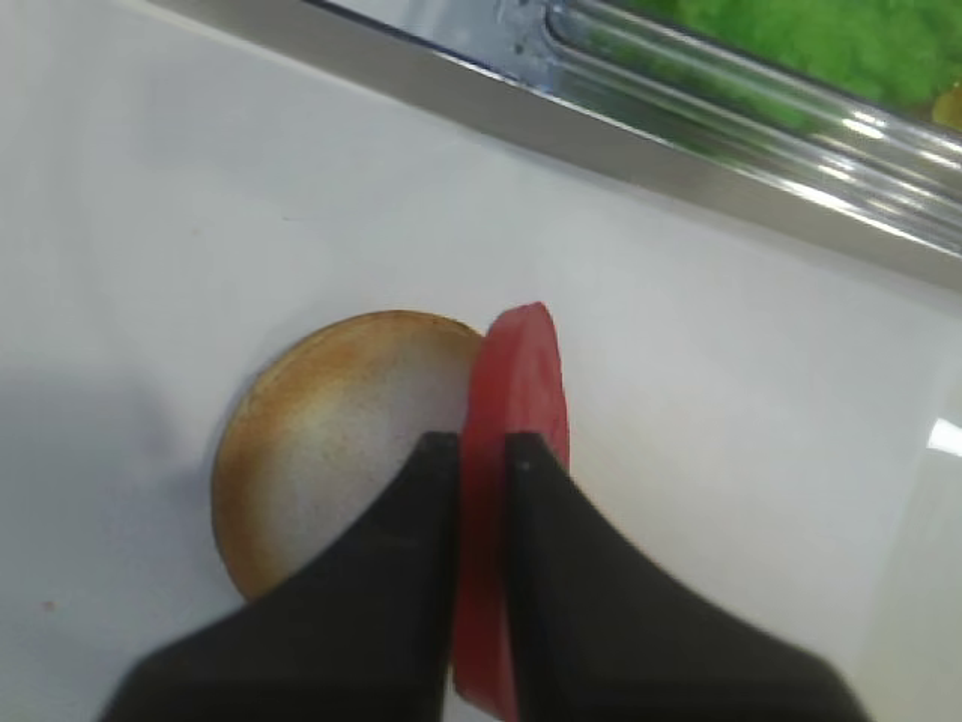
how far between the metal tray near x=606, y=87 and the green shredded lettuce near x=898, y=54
Around 7.0 centimetres, point to point.
